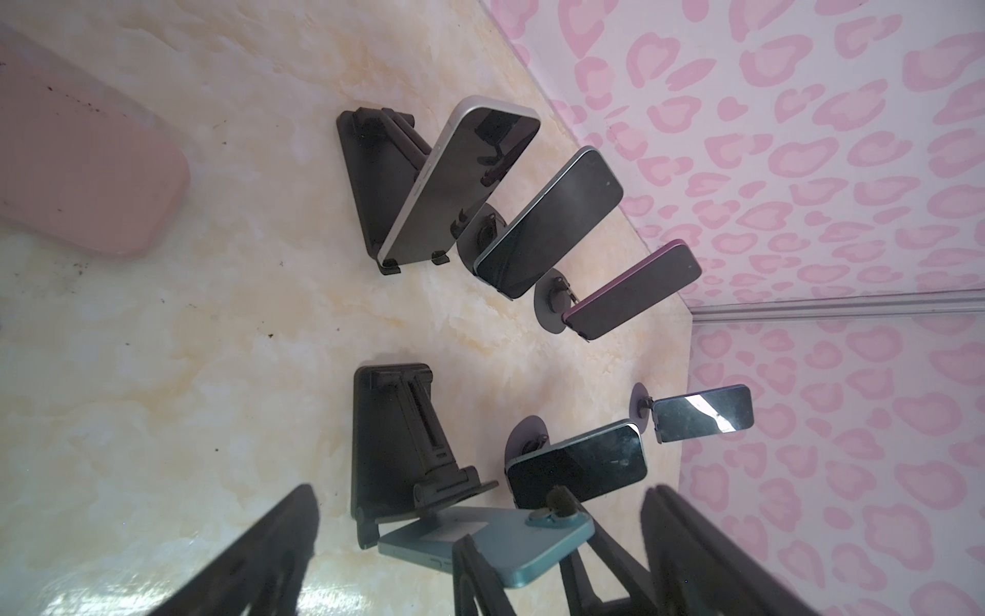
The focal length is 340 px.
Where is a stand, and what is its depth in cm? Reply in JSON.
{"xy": [393, 437], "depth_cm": 29.1}
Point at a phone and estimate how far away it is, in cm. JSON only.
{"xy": [511, 537], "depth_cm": 18.4}
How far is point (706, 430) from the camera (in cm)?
56.2
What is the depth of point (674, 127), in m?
0.508
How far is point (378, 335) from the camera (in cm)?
29.7
